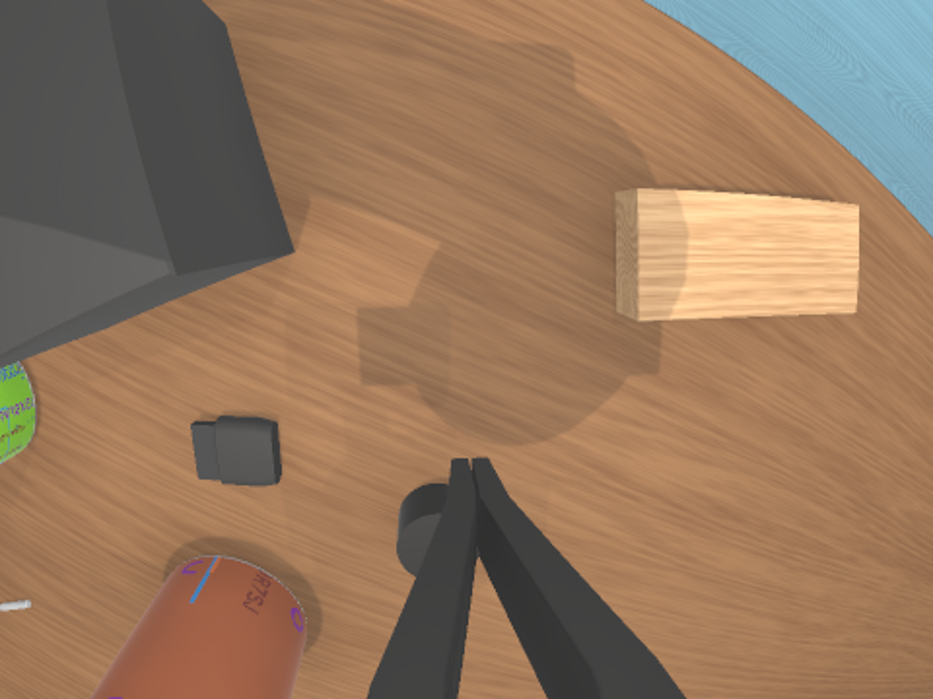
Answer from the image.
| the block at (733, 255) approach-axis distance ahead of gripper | 3.4 cm |
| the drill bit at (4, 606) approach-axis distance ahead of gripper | 5.5 cm |
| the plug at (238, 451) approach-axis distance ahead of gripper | 4.6 cm |
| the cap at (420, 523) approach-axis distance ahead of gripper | 3.4 cm |
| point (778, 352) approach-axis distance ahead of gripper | 5.6 cm |
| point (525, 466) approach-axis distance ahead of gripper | 5.7 cm |
